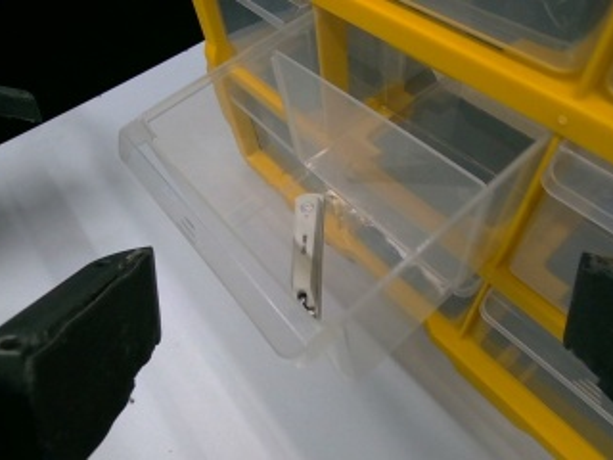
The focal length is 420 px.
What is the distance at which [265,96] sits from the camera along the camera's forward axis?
0.652 ft

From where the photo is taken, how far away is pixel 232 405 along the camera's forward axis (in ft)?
0.95

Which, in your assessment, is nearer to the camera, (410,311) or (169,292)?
(410,311)

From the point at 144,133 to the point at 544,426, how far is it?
0.26 metres

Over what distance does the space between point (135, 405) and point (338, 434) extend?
0.478ft

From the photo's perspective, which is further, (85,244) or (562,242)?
(85,244)

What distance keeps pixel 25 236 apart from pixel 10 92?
138 mm

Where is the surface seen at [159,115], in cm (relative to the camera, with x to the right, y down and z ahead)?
(-6.0, -4.7, 17.2)

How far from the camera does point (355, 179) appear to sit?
201mm

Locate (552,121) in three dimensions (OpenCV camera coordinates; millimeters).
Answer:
(75, -33, 124)

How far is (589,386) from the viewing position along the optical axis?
0.18 m

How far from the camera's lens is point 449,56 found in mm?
138

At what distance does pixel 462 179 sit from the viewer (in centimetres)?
13.9

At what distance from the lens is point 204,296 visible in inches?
13.42

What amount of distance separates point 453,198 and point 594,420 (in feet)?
0.52

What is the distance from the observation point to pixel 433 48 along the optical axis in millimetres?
142

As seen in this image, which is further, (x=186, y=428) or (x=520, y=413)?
(x=186, y=428)

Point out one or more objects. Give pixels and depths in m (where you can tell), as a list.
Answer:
- pulled-out drawer (213, 179)
- small flat silver metal clip (307, 253): 0.195 m
